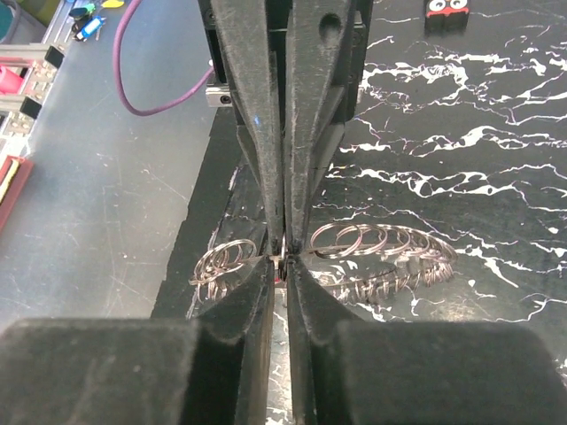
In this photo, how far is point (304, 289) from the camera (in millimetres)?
101

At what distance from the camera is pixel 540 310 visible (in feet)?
1.032

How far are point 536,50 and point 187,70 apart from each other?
0.461 meters

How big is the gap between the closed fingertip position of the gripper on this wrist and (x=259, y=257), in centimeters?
27.1

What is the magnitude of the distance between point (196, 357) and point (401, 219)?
37.0 centimetres

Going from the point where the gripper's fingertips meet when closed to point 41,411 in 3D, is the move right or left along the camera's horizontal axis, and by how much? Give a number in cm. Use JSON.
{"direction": "left", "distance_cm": 1.8}

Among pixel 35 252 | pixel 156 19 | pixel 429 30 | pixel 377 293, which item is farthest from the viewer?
pixel 156 19

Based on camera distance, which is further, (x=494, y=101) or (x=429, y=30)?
(x=429, y=30)

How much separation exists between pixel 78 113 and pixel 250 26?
23.60 inches

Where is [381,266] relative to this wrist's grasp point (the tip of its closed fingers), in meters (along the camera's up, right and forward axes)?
(-0.033, 0.105, 0.220)

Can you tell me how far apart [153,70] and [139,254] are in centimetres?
30.6

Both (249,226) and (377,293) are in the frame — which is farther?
(249,226)

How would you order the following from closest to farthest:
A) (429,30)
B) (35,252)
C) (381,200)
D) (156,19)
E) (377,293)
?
(377,293) → (381,200) → (429,30) → (35,252) → (156,19)

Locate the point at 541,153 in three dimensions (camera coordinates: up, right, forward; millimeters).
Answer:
(64, 263, 350)

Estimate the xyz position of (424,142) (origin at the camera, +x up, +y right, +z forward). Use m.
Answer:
(0.083, 0.159, 0.391)

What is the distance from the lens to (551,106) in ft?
1.179

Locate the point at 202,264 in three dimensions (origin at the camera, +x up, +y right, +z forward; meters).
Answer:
(-0.060, -0.101, 0.429)

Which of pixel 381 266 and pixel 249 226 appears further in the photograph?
pixel 249 226

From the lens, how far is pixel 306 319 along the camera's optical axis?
0.080 meters

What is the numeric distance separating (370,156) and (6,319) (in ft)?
1.879

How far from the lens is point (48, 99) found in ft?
2.079

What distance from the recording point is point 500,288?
1.080 feet

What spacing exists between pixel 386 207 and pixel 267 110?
0.948 ft

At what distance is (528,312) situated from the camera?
317mm

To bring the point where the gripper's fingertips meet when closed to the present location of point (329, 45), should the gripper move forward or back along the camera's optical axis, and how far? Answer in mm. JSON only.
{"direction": "back", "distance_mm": 31}

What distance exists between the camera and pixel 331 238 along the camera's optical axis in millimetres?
394

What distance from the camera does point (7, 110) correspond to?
0.635 m
